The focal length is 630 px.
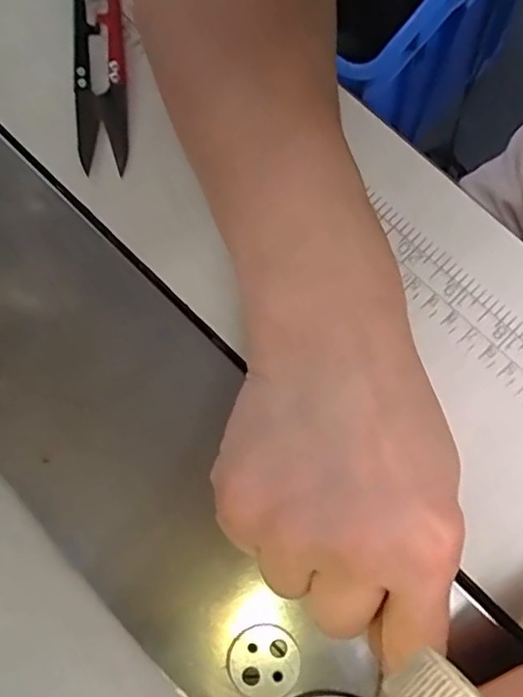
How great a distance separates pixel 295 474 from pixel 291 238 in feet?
0.263

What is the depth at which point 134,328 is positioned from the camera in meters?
0.284

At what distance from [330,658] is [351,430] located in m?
0.098

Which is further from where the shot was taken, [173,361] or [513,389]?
[173,361]

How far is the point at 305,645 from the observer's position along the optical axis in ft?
0.756

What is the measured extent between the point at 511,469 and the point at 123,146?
0.693ft

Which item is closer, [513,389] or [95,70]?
[513,389]

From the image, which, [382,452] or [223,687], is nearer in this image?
[382,452]

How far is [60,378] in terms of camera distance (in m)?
0.277

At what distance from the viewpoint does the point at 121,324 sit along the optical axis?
0.284 m

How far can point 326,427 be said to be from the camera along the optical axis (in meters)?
0.192

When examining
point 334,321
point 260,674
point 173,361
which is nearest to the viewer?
point 334,321

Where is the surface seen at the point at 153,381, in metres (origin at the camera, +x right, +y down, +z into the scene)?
(-0.046, 0.015, 0.278)

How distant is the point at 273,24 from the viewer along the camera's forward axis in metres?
0.242

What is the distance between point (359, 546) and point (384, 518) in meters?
0.011

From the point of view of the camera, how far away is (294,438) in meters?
0.194

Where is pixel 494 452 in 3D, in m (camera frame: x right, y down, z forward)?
(0.091, 0.041, 0.242)

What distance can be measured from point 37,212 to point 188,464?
0.136m

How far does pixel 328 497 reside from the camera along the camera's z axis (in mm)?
183

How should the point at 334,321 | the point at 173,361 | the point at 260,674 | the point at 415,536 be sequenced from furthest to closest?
the point at 173,361, the point at 260,674, the point at 334,321, the point at 415,536

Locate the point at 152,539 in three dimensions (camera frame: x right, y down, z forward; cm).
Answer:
(-4.3, 7.6, 25.1)

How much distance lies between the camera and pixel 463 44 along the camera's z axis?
85.6 cm

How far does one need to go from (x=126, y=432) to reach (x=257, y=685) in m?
0.113
